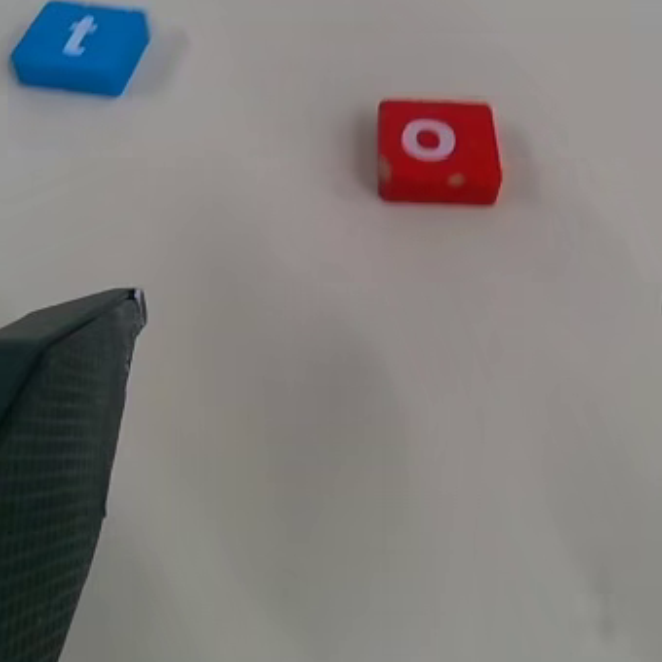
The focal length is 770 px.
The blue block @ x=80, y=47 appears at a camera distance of 9 inches.
